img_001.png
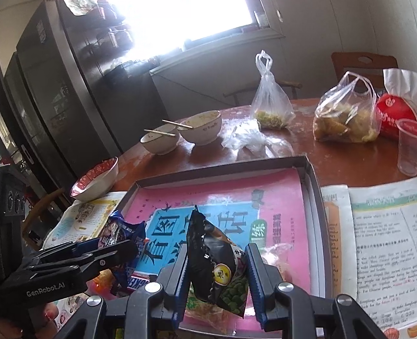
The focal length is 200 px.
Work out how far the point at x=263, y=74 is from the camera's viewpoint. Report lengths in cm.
From where the picture was taken, the point at x=263, y=74 is about 41.0 cm away.
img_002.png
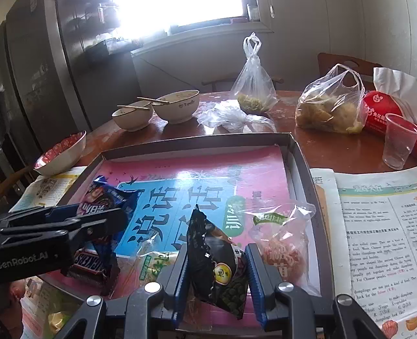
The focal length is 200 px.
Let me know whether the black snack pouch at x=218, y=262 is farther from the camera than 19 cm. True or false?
false
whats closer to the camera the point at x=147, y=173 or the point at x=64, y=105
Of the point at x=147, y=173 and the point at x=64, y=105, nearest the camera position is the point at x=147, y=173.
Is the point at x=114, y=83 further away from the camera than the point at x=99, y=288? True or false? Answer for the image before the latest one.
true
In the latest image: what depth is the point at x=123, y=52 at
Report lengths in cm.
The depth of the point at x=123, y=52 is 91.3 cm.
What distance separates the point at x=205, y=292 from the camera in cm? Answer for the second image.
From the look of it, the point at x=205, y=292 is 8.0 cm from the camera.
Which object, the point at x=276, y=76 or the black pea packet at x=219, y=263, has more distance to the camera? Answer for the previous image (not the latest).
Of the pair the point at x=276, y=76 and the black pea packet at x=219, y=263, the one farther out is the point at x=276, y=76.
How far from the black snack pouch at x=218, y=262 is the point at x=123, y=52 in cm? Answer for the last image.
The real-world distance between the point at x=123, y=52 and the black snack pouch at x=218, y=262 is approximately 119.6 cm.
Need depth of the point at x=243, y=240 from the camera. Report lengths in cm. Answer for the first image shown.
Seen from the camera, the point at x=243, y=240 lies at a depth of 21.1 cm.
